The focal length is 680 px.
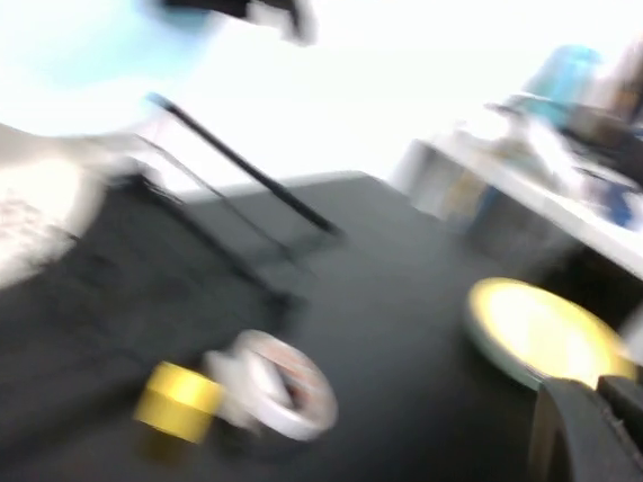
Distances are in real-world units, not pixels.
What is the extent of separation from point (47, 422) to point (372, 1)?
723 mm

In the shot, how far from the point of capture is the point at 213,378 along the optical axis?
61.4 cm

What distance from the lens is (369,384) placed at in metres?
0.70

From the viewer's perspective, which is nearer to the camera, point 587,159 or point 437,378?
point 437,378

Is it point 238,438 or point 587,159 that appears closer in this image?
point 238,438

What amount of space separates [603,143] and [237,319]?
48.12 inches

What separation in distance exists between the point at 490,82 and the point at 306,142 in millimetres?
510

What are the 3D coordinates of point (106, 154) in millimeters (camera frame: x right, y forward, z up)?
(-256, 817, 103)

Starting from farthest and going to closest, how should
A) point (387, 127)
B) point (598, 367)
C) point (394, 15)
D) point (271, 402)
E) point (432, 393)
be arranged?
1. point (387, 127)
2. point (394, 15)
3. point (598, 367)
4. point (432, 393)
5. point (271, 402)

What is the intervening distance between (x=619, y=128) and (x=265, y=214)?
3.622 ft

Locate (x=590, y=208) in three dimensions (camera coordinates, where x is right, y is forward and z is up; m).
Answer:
(0.491, 1.249, 0.058)

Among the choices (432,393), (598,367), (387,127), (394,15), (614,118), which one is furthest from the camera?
(614,118)

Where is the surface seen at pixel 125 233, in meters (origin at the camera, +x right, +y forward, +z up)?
(-0.222, 0.774, 0.008)

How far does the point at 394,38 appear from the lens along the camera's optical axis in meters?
1.06

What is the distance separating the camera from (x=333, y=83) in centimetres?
102.0

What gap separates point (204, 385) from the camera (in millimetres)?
564

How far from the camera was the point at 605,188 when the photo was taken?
130.8 centimetres

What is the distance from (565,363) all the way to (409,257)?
10.28 inches

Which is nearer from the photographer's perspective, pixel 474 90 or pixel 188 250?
pixel 188 250

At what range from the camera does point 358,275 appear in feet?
2.94

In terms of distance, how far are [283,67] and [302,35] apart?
486 mm

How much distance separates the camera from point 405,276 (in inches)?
36.99

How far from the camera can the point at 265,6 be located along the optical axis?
18.44 inches
